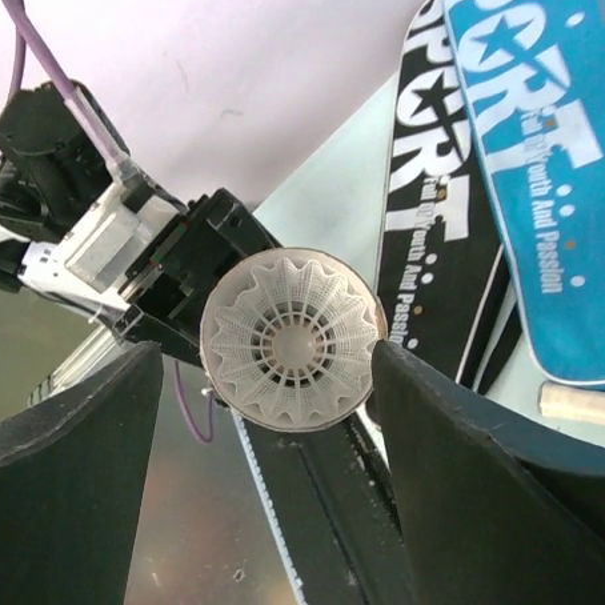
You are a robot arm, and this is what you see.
Input: From the tips of the fingers, how far forward along the approach axis is the small white shuttlecock at [291, 332]? No need to be exact. Say it as you would aloud.
Output: one inch
Input: Are the gripper and the small white shuttlecock at [291, 332] aligned to within 0.7 inches?
Output: nope
